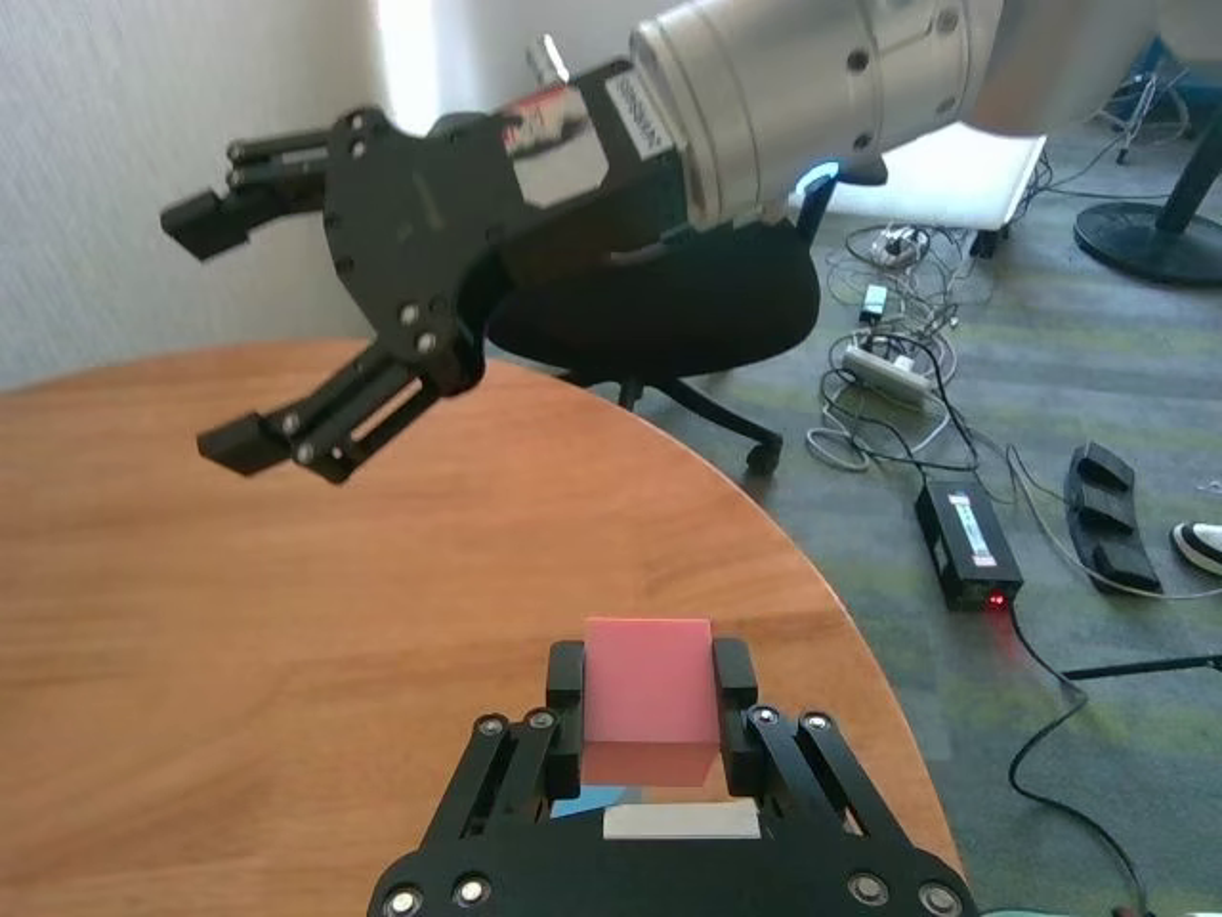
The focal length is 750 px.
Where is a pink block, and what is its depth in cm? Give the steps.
Pixel: (652, 692)
Opposite edges: (651, 621), (651, 784)
Span in pixels = 784 − 621 = 163 px
True span ≈ 3.7 cm
Depth = focal length × true span ÷ span in pixels = 750 × 3.7 ÷ 163 = 17.0 cm
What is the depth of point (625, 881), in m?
0.10
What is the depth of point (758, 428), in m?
1.43
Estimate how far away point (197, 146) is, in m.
0.72
